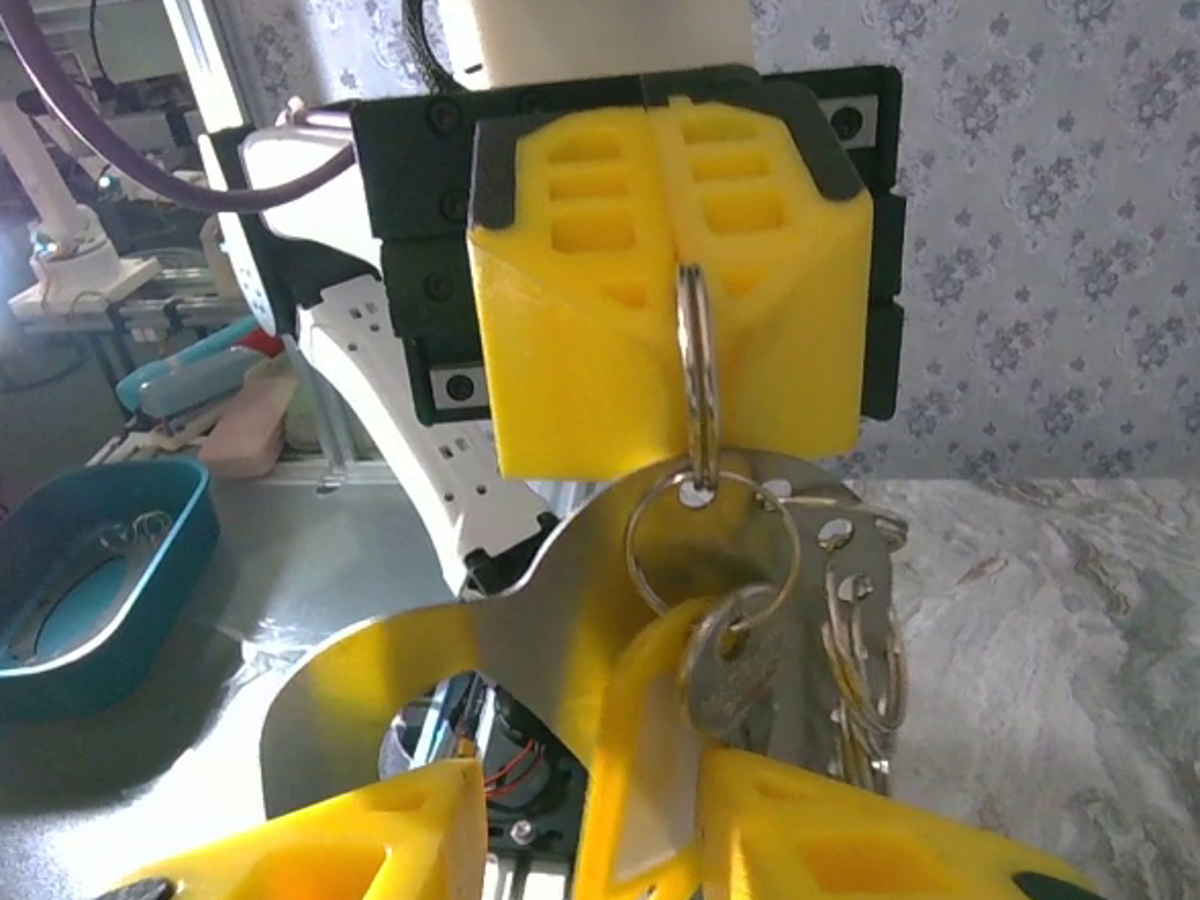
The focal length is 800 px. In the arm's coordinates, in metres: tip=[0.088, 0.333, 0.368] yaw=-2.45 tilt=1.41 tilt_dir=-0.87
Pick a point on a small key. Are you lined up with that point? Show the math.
Small key: pixel (727, 678)
Going straight down, the gripper lands at: (591, 792)
Offset right in the picture ≈ 0.015 m
Offset up in the picture ≈ 0.001 m
Picture right, in the arm's axes = (cos(yaw), sin(yaw)) = (cos(-2.45), sin(-2.45)) = (-0.770, -0.638)
Picture up, in the arm's axes = (-sin(yaw), cos(yaw)) = (0.638, -0.770)
Move = offset right × picture right + offset up × picture up = 0.015 × (-0.770, -0.638) + 0.001 × (0.638, -0.770) = (-0.011, -0.010) m
New position = tip + move = (0.088, 0.333) + (-0.011, -0.010) = (0.077, 0.323) m
Length of the move = √((-0.011)² + (-0.010)²) = 0.015 m
Lined up (within 0.02 m)? 0.015 < 0.02, so yes
